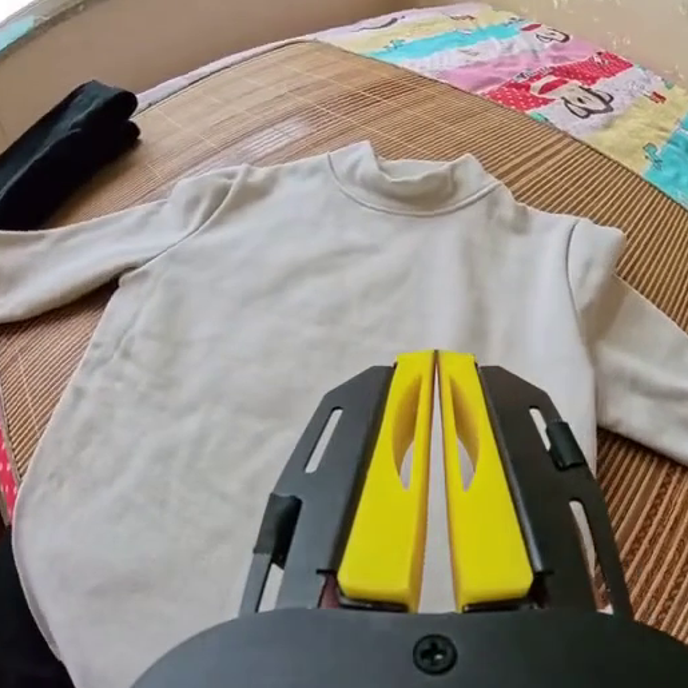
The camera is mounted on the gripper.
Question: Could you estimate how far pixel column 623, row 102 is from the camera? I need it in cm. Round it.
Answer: 64

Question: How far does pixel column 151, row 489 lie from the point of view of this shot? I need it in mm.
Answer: 299

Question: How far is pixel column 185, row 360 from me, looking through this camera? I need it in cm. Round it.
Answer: 36

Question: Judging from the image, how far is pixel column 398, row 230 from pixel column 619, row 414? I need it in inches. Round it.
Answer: 11

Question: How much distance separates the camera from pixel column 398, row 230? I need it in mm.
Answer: 390

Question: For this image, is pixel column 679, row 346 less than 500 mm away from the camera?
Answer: Yes

